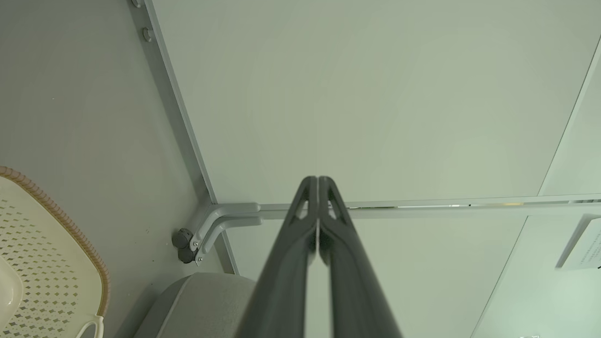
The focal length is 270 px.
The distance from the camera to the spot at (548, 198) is 860 millimetres.
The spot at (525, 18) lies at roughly 604 millimetres from the camera.
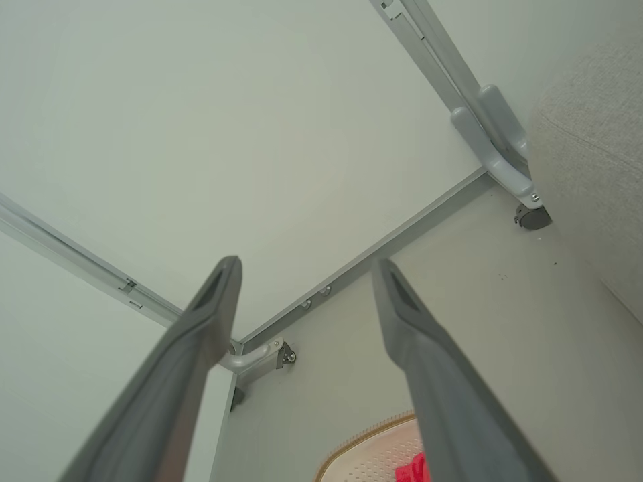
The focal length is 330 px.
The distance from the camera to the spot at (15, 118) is 693 millimetres.
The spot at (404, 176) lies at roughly 817 millimetres from the camera.
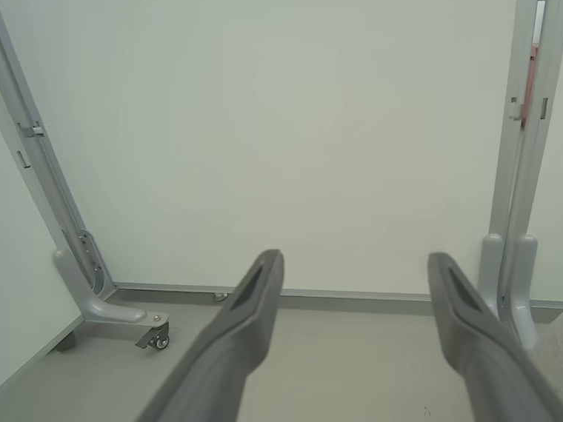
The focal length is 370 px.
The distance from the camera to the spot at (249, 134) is 750 millimetres.
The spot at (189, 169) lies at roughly 826 millimetres from the camera.
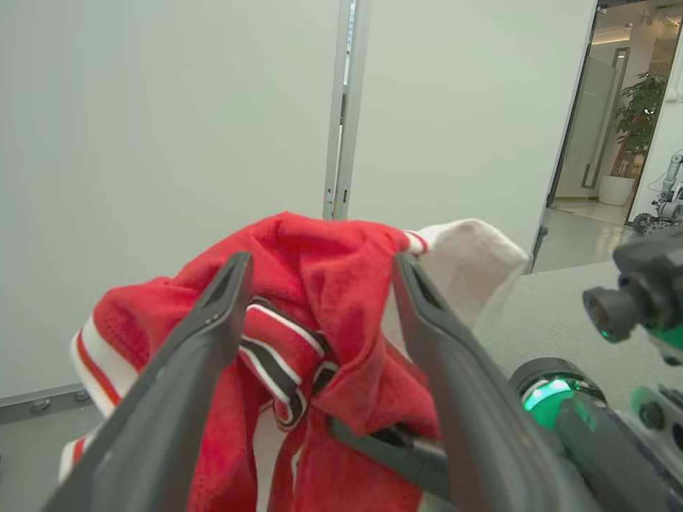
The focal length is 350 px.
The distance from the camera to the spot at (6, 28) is 465 millimetres.
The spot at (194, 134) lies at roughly 679 millimetres from the camera.
